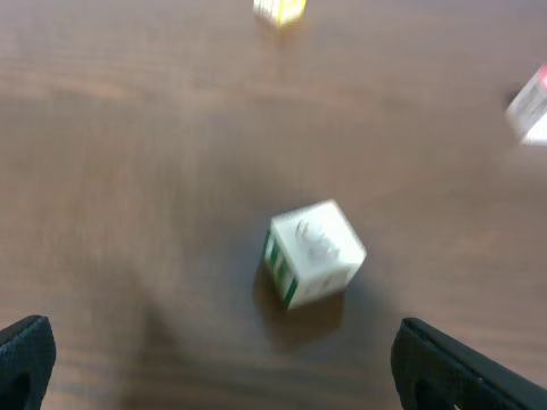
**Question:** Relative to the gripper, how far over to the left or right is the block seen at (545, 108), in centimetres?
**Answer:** 18.9 centimetres to the right

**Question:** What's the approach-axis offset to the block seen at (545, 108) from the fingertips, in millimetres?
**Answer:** 145 millimetres

